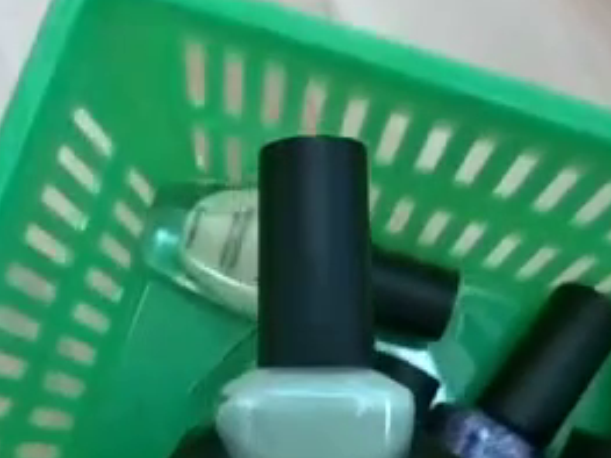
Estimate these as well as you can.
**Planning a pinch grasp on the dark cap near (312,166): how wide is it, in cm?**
1.5 cm

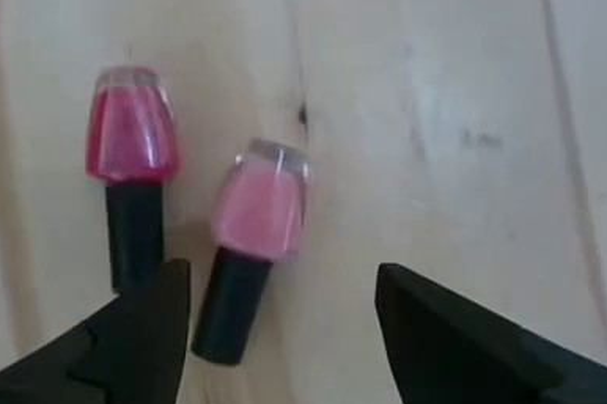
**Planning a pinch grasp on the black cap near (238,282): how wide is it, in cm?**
1.5 cm

